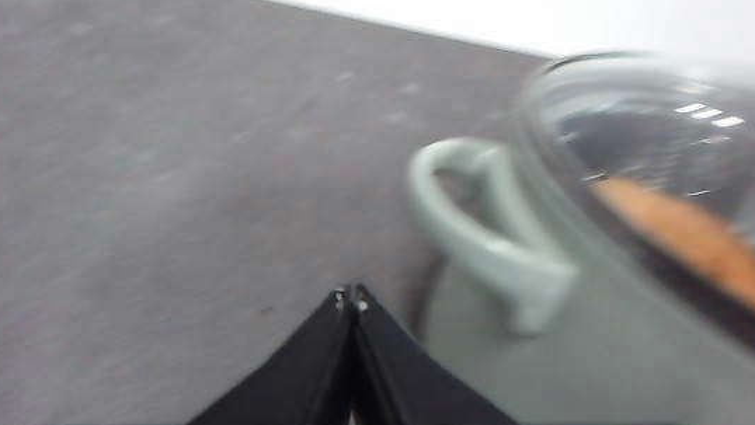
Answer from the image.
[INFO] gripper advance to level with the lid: 177 mm.
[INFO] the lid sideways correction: 152 mm to the right.
